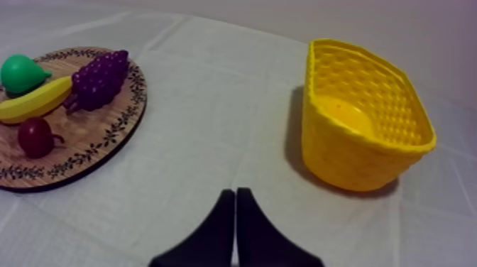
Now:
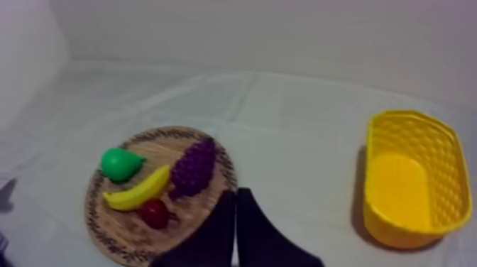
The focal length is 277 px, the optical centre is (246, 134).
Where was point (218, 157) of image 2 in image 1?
[130, 74]
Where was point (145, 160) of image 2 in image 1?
[50, 76]
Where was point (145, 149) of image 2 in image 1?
[53, 66]
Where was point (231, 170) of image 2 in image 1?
[142, 86]
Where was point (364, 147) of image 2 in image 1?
[300, 86]
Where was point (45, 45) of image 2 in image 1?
out of view
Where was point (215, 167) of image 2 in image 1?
[124, 83]
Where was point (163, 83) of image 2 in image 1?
[89, 16]
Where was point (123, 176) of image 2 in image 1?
[20, 89]
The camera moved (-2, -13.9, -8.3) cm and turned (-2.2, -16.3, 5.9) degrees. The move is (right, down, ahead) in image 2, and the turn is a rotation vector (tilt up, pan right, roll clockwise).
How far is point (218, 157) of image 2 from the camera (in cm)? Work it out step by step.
In image 1: (130, 74)
Lens distortion: too large to triangulate
Depth by eye ~ 51.5 cm
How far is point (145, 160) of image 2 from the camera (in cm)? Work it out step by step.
In image 1: (50, 76)
Lens distortion: too large to triangulate
Depth by eye ~ 53.8 cm
